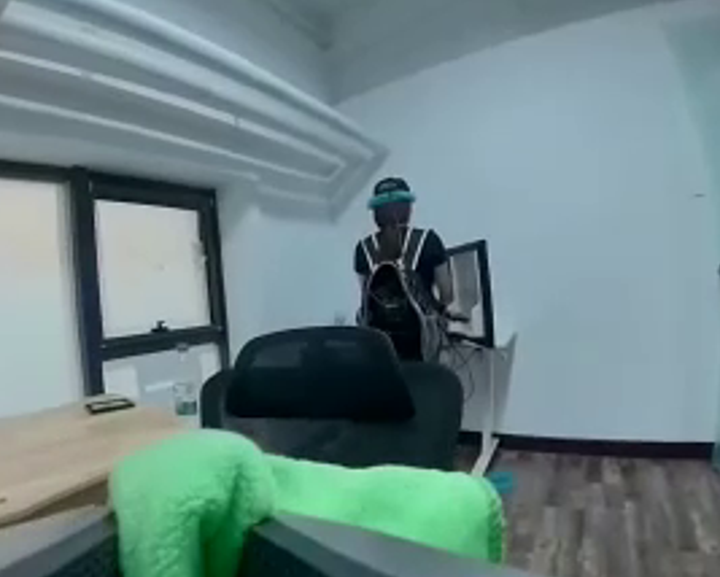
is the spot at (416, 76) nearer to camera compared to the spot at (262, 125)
No.

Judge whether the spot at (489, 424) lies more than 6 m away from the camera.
No.

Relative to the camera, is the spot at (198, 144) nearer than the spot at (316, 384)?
No.

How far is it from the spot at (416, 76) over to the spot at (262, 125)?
1.40 m.

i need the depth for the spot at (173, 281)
2.15 m.

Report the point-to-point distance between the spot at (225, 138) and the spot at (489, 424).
2.50 m.

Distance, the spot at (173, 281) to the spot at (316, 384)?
1.68 m.

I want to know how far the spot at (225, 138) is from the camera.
2.17 m.

